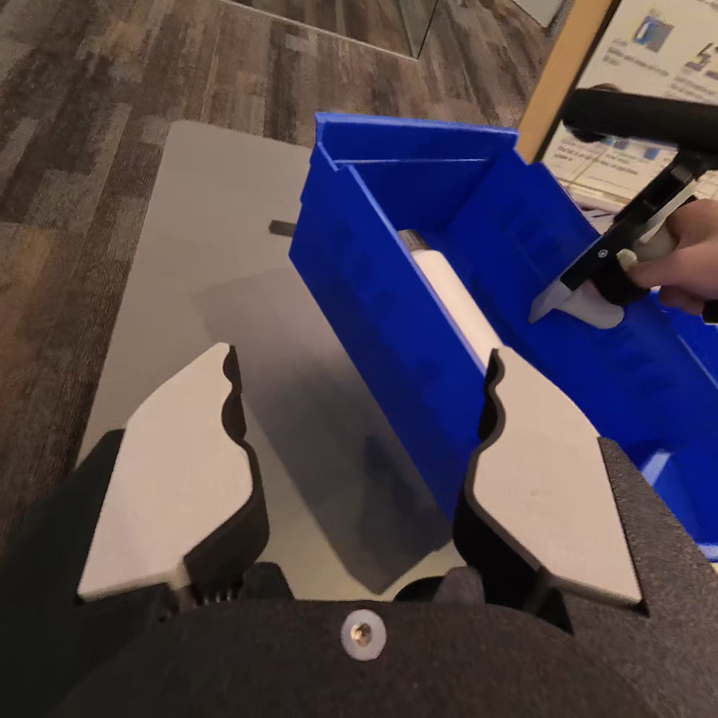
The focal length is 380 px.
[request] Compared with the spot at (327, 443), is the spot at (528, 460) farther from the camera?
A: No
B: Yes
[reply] A
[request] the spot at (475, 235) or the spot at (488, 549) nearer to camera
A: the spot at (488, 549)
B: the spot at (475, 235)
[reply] A
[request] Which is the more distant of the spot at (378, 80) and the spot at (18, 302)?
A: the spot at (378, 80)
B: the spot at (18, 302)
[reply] A
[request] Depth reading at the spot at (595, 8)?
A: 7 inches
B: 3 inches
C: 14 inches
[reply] C
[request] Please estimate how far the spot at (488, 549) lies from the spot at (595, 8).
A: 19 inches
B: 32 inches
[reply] A
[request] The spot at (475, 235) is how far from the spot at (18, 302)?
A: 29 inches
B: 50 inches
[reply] B
